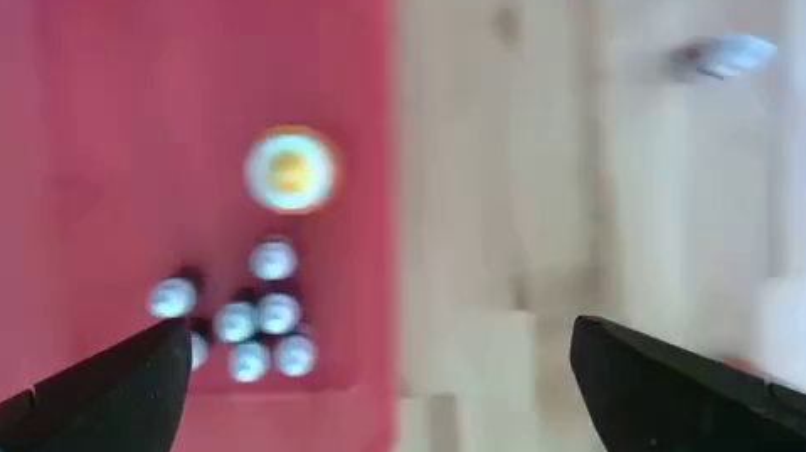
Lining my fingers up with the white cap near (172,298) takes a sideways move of 9.3 cm left.
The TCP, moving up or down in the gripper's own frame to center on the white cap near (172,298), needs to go 5.3 cm down.
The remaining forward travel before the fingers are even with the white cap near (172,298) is 14.0 cm.
